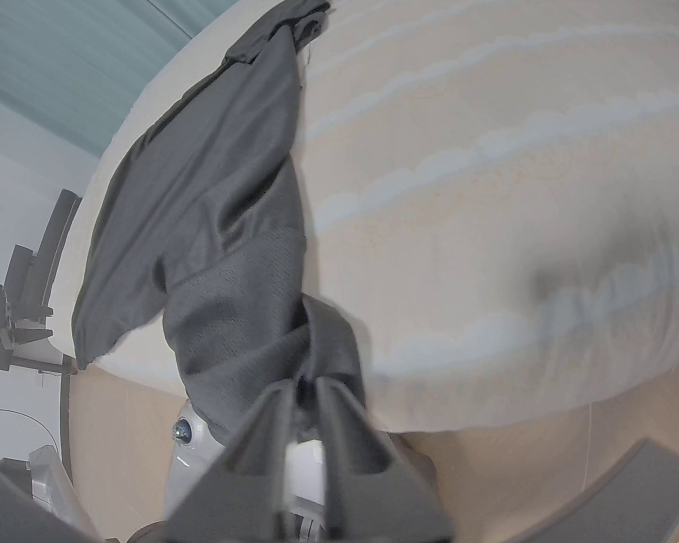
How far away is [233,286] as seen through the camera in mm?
103

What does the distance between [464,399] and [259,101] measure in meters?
0.244

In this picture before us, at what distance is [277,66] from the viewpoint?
0.595 feet

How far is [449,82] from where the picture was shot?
11.7 centimetres

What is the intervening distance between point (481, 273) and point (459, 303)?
0.047 ft

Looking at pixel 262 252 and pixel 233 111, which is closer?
pixel 262 252

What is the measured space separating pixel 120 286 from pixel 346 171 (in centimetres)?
26.8

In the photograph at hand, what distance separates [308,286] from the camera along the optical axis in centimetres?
12.0

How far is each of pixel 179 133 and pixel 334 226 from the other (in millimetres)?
313

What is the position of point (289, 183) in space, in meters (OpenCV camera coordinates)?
(-0.028, -0.051, 0.135)

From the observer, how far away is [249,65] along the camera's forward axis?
9.27 inches

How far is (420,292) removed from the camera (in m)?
0.099

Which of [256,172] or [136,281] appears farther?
[136,281]

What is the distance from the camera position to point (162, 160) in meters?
0.264

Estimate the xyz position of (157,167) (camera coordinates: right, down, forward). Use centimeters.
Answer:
(-25.2, -14.6, 26.6)

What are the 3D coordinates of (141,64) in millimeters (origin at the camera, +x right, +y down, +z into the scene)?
(-1277, -1405, 963)

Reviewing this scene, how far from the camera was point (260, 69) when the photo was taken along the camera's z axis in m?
0.194

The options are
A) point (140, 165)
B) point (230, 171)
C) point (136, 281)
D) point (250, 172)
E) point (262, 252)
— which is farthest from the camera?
point (140, 165)

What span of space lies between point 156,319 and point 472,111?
0.861ft

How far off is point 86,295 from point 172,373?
0.954 feet

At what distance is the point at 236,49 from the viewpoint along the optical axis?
242 millimetres

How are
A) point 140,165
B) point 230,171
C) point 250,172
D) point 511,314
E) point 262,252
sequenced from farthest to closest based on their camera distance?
1. point 140,165
2. point 230,171
3. point 250,172
4. point 262,252
5. point 511,314
